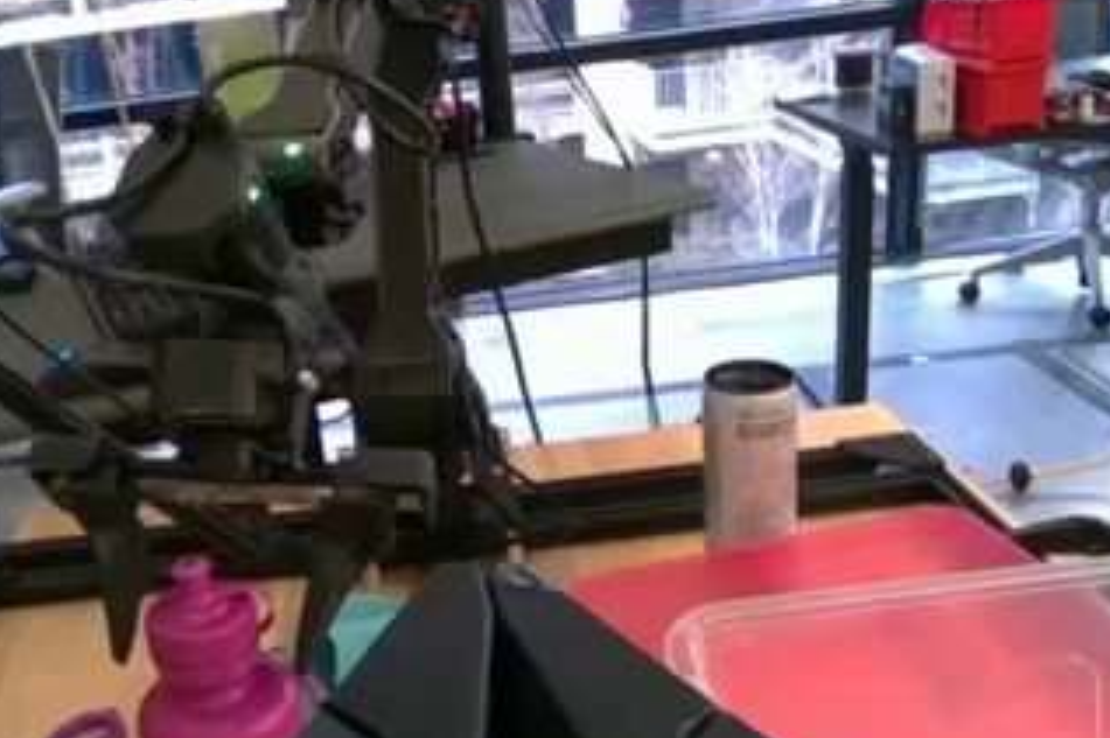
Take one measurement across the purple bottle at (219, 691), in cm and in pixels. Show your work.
Real span: about 6.3 cm
Opposite edges: (138, 714), (287, 674)
Span in pixels = sqrt((287 - 138)^2 + (714 - 674)^2) = 154 px
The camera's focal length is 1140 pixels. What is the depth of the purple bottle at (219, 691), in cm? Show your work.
Distance from the camera = focal length * real span / span in pixels = 1140 * 6.3 / 154 = 46.6 cm
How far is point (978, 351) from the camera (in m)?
3.255
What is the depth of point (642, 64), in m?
3.631
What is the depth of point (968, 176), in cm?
372.5
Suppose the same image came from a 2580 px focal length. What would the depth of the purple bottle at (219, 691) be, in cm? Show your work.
Distance from the camera = focal length * real span / span in pixels = 2580 * 6.3 / 154 = 105.5 cm
